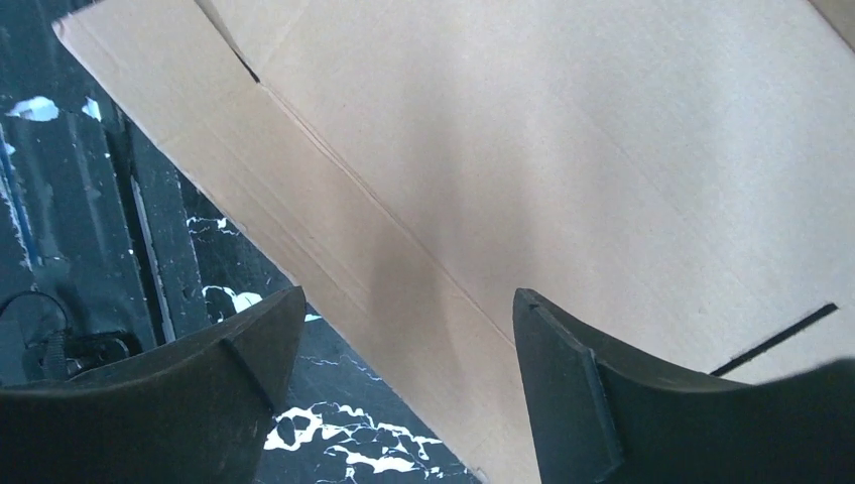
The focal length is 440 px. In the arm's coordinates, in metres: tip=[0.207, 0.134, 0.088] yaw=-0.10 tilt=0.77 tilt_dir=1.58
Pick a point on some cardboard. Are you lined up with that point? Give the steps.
Cardboard: at (586, 150)
Where the gripper would land, going straight down: (426, 265)
Gap right in the image ≈ 0.076 m
Gap up in the image ≈ 0.055 m
Image right, in the arm's axes = (cos(yaw), sin(yaw)) = (cos(-0.10), sin(-0.10)) = (0.995, -0.100)
Image up, in the arm's axes = (-sin(yaw), cos(yaw)) = (0.100, 0.995)
Move = gap right * image right + gap up * image up = 0.076 * (0.995, -0.100) + 0.055 * (0.100, 0.995) = (0.081, 0.047) m
Goal = tip + move = (0.207, 0.134) + (0.081, 0.047) = (0.288, 0.181) m
Distance to move = sqrt(0.081^2 + 0.047^2) = 0.094 m
Lined up (within 0.02 m)? 0.094 >= 0.02, so no
